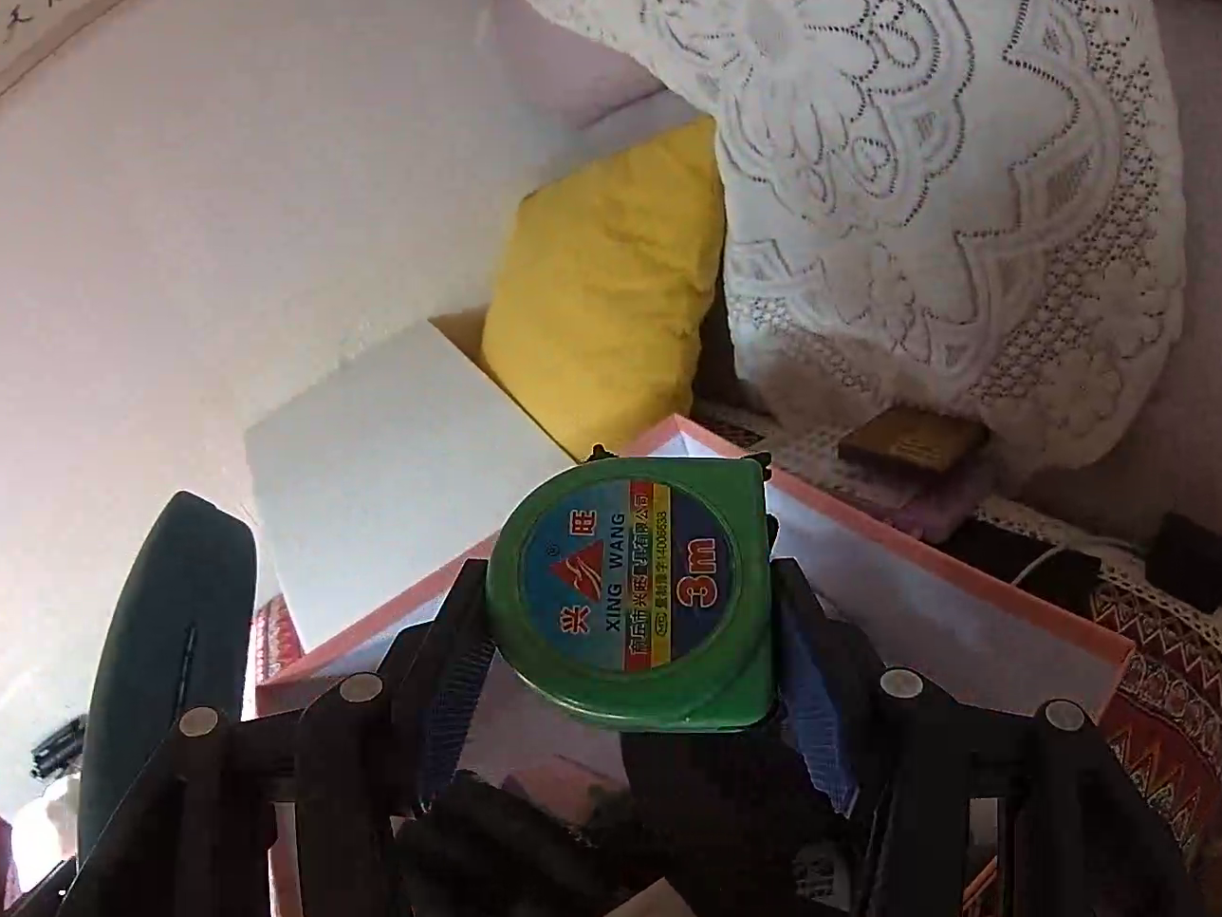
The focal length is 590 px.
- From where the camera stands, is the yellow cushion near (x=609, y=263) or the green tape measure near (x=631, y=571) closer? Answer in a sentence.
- Of the green tape measure near (x=631, y=571) and the yellow cushion near (x=609, y=263), the one nearer the lens is the green tape measure.
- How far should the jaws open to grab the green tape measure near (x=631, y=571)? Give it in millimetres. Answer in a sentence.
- For the green tape measure near (x=631, y=571), the width is 53 millimetres.
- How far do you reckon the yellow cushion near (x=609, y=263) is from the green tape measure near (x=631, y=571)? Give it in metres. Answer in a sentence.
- In the real scene, the yellow cushion near (x=609, y=263) and the green tape measure near (x=631, y=571) are separated by 0.482 metres, point to point.
